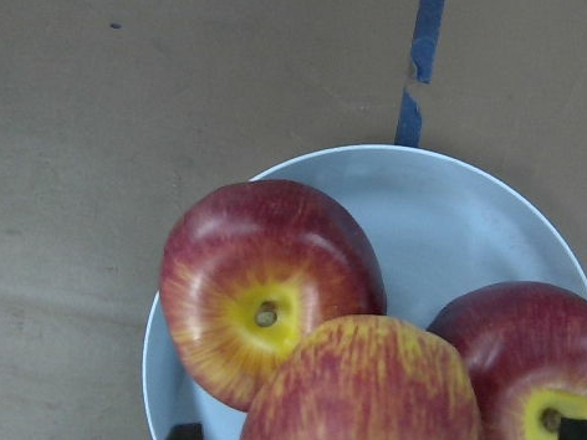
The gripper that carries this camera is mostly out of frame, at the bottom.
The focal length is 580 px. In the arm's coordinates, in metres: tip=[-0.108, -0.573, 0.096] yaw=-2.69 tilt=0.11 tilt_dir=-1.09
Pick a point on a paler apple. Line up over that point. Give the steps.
Paler apple: pixel (363, 424)
Going straight down, the gripper lands at: (377, 435)
Gap right in the image ~ -0.005 m
Gap up in the image ~ 0.017 m
Image right, in the arm's axes = (cos(yaw), sin(yaw)) = (cos(-2.69), sin(-2.69)) = (-0.900, -0.436)
Image up, in the arm's axes = (-sin(yaw), cos(yaw)) = (0.436, -0.900)
Move = gap right * image right + gap up * image up = -0.005 * (-0.900, -0.436) + 0.017 * (0.436, -0.900) = (0.012, -0.013) m
Target = tip + move = (-0.108, -0.573) + (0.012, -0.013) = (-0.096, -0.586) m
Length of the move = sqrt(0.012**2 + (-0.013)**2) = 0.018 m
Lined up to begin with (within 0.02 m)? 0.018 < 0.02, so yes
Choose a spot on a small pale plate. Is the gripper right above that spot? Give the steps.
Small pale plate: pixel (457, 215)
Going straight down, the gripper lands at: (377, 435)
Gap right in the image ~ 0.037 m
Gap up in the image ~ 0.063 m
Image right, in the arm's axes = (cos(yaw), sin(yaw)) = (cos(-2.69), sin(-2.69)) = (-0.900, -0.436)
Image up, in the arm's axes = (-sin(yaw), cos(yaw)) = (0.436, -0.900)
Move = gap right * image right + gap up * image up = 0.037 * (-0.900, -0.436) + 0.063 * (0.436, -0.900) = (-0.006, -0.073) m
Target = tip + move = (-0.108, -0.573) + (-0.006, -0.073) = (-0.114, -0.646) m
Length of the move = sqrt((-0.006)**2 + (-0.073)**2) = 0.073 m
Lined up (within 0.02 m)? 0.073 >= 0.02, so no
